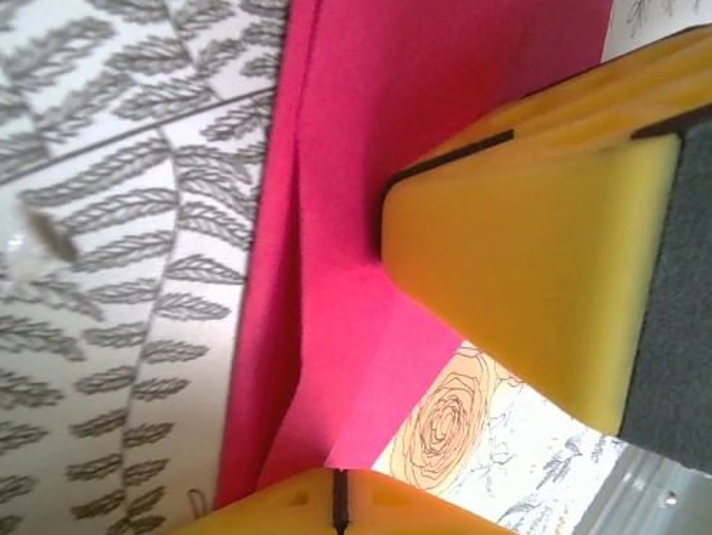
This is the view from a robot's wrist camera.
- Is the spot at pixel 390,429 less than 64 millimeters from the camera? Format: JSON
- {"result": false}
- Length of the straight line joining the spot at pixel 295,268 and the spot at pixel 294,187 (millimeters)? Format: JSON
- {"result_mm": 12}
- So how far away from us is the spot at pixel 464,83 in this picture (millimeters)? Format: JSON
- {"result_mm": 101}
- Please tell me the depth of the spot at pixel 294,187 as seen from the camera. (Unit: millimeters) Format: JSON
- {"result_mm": 76}
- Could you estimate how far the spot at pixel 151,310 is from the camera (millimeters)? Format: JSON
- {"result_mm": 64}
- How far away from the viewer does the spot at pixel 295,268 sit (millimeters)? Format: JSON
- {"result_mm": 80}
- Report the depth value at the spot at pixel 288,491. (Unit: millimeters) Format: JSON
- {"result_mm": 80}
